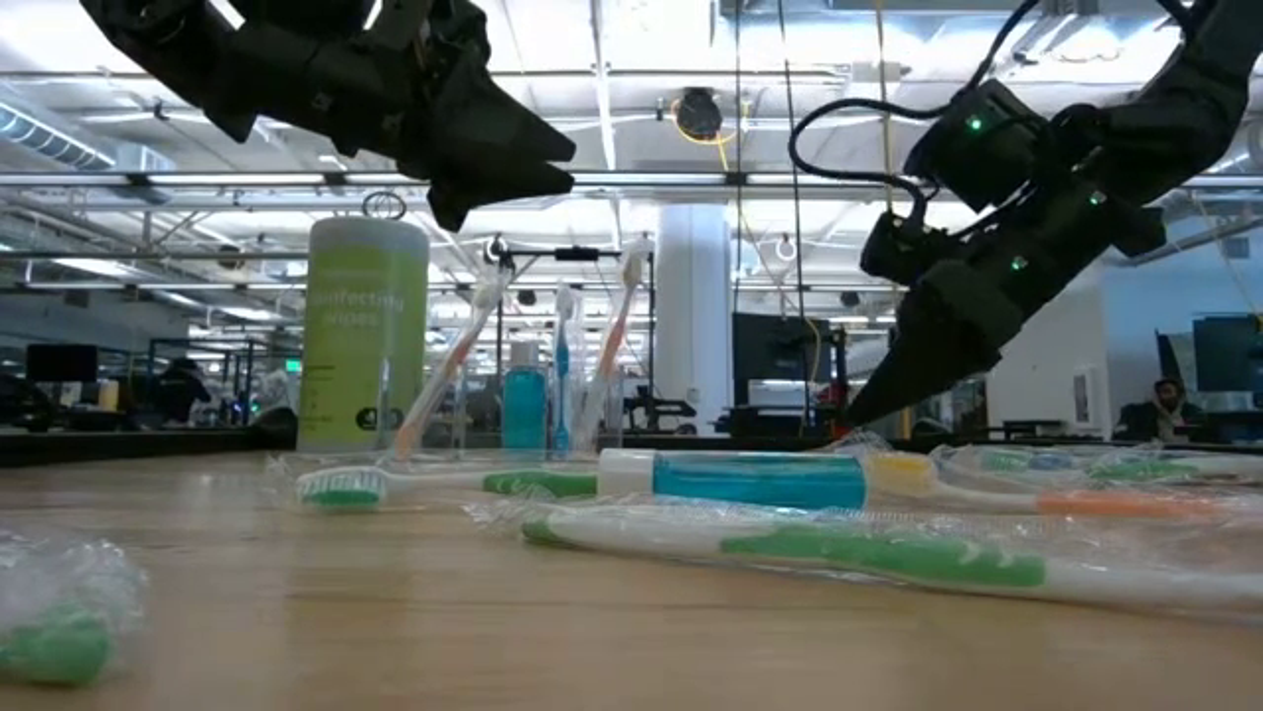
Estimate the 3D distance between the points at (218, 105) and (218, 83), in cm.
1.3
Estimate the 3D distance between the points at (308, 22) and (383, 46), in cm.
14.8
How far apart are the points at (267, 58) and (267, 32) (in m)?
0.017
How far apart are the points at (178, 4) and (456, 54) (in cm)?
16.0
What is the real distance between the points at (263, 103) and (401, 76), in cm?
13.4
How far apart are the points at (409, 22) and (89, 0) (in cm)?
21.7
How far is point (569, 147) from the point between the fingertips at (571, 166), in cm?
2.1
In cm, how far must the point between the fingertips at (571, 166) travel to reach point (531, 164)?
3.4
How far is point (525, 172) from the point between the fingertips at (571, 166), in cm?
3.5
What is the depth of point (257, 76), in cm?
36.7
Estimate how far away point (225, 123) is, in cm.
38.1
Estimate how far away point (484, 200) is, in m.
0.413
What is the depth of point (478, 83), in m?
0.357
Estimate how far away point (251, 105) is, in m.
0.383
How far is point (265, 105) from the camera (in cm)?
37.9
